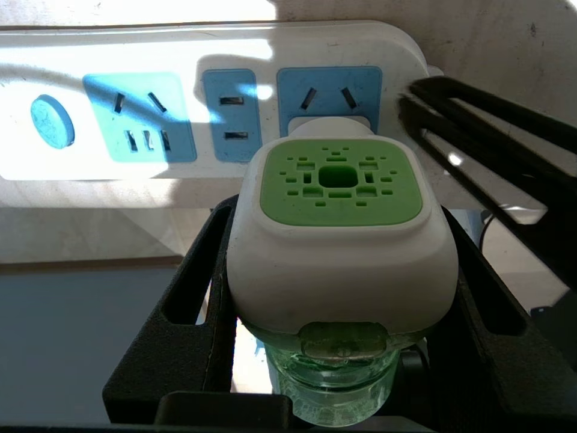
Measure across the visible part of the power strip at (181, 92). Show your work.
True span ≈ 6.2 cm
Edge pixels: (179, 26), (184, 178)
Span in the image = √((184 - 179)² + (178 - 26)²) = 152 px
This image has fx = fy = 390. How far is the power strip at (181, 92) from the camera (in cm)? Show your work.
Depth = focal length · true span / span in the image = 390 · 6.2 / 152 = 15.9 cm
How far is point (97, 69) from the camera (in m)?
0.147
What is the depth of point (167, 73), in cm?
14.7
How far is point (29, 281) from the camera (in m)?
1.313
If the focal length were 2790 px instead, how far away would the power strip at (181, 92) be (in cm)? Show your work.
Depth = focal length · true span / span in the image = 2790 · 6.2 / 152 = 113.8 cm
